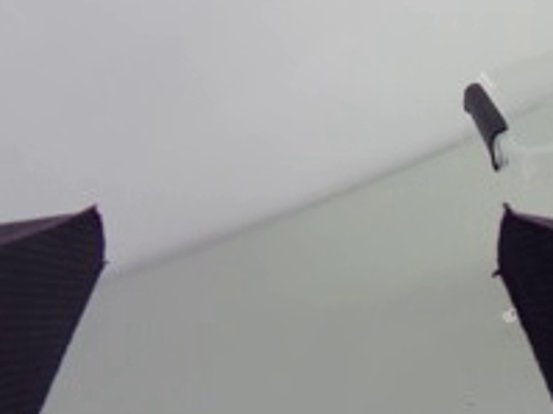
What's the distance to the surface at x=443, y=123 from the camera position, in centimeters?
81.6 centimeters
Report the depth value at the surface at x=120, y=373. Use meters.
0.613 meters
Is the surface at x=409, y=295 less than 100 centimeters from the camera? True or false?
true
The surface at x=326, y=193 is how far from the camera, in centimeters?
83.4 centimeters
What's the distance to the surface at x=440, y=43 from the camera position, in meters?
0.778 meters
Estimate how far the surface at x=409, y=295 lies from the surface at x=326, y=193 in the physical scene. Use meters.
0.296 meters
